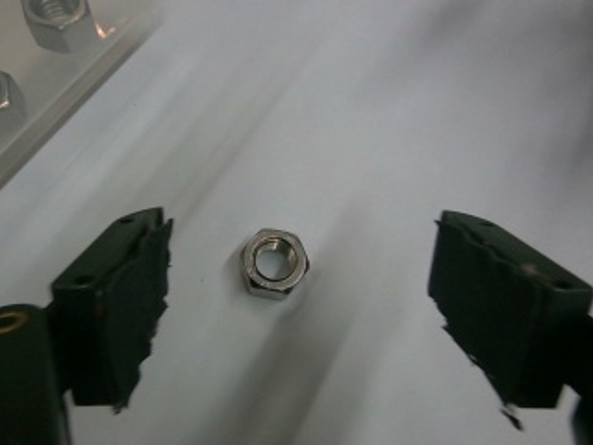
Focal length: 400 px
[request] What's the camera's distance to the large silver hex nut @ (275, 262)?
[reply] Around 14.2 cm
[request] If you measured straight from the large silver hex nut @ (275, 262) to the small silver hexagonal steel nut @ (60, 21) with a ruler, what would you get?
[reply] Around 10.4 cm
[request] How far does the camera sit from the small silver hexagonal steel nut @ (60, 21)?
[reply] Around 12.5 cm
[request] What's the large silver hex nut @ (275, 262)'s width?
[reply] Around 2.2 cm
